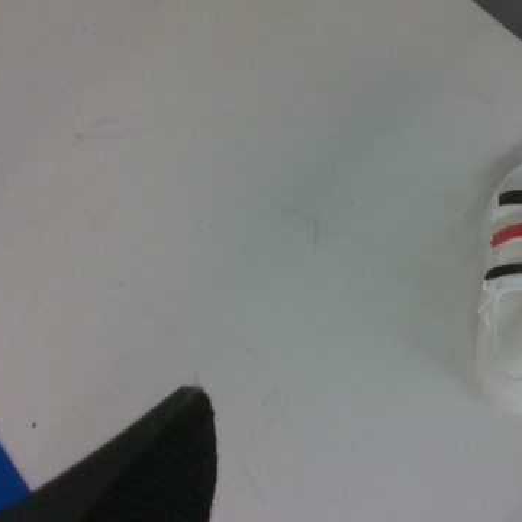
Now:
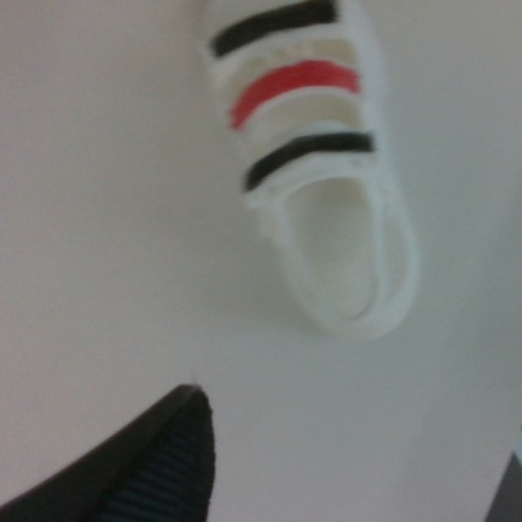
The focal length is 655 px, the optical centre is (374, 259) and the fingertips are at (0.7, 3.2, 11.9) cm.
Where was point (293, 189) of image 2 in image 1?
[512, 289]
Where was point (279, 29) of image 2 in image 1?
out of view
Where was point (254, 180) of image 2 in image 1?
[491, 275]
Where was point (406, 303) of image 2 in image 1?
out of view
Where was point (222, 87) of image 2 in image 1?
[494, 220]
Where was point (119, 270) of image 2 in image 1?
[377, 298]
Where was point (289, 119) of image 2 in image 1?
out of view
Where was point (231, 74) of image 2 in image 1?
[502, 216]
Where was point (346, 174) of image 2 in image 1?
out of view
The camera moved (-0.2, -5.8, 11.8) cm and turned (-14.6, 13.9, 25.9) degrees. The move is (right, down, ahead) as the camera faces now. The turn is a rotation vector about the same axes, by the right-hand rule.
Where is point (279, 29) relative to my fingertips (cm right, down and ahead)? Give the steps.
Same point in image 1: out of view, so can't triangulate
Depth by eye ≈ 21.1 cm
Right of the camera = (x − centre x) × depth ÷ focal length = (279 − 374) × 21.1 ÷ 655 = -3.1 cm
Down from the camera = (y − centre y) × depth ÷ focal length = (29 − 259) × 21.1 ÷ 655 = -7.4 cm
From the fingertips = (right, down, depth) − fingertips = (-3.1, -7.4, 21.1) − (0.7, 3.2, 11.9) = (-3.8, -10.6, 9.2) cm
Would closing now pinch that exact spot? no
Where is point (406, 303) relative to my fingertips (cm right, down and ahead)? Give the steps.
Same point in image 1: out of view, so can't triangulate
Depth by eye ≈ 25.1 cm
Right of the camera = (x − centre x) × depth ÷ focal length = (406 − 374) × 25.1 ÷ 655 = 1.2 cm
Down from the camera = (y − centre y) × depth ÷ focal length = (303 − 259) × 25.1 ÷ 655 = 1.7 cm
From the fingertips = (right, down, depth) − fingertips = (1.2, 1.7, 25.1) − (0.7, 3.2, 11.9) = (0.5, -1.5, 13.2) cm
Would closing now pinch that exact spot? no
